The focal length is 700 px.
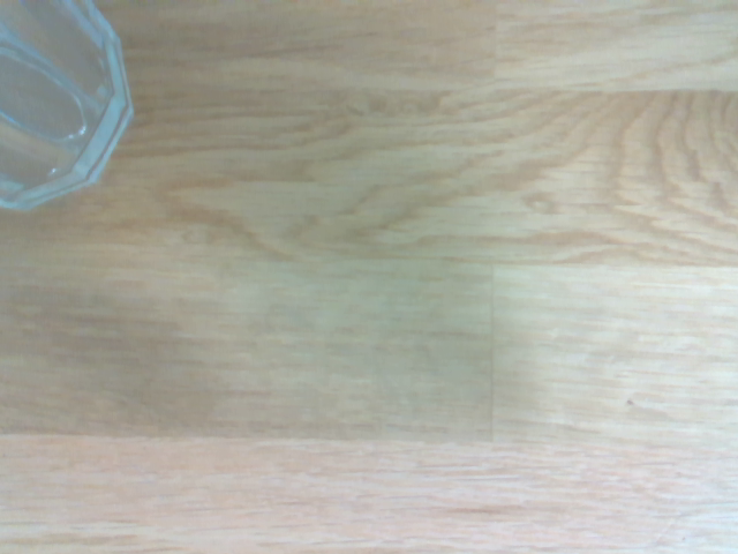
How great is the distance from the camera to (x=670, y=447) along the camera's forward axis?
0.20 meters

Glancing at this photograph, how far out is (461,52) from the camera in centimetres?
20.7

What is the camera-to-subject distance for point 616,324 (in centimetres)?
20.2

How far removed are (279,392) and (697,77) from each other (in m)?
0.15

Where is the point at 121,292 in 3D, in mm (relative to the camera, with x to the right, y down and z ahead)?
(-72, 4, 204)

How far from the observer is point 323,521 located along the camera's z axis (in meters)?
0.20

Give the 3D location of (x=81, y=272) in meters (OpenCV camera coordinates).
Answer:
(-0.083, -0.002, 0.204)

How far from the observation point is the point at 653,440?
20.1 centimetres

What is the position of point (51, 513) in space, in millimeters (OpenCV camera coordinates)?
(-90, 67, 201)

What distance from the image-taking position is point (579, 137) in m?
0.20

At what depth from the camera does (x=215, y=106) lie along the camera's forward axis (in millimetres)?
206

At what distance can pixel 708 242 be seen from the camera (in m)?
0.20

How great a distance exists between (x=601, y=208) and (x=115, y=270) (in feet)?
0.47

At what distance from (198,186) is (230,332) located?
0.144 ft

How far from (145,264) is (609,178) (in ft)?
0.45

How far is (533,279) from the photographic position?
20.3cm

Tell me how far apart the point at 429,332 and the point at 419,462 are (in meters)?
0.04

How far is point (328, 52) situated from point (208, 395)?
0.11 meters
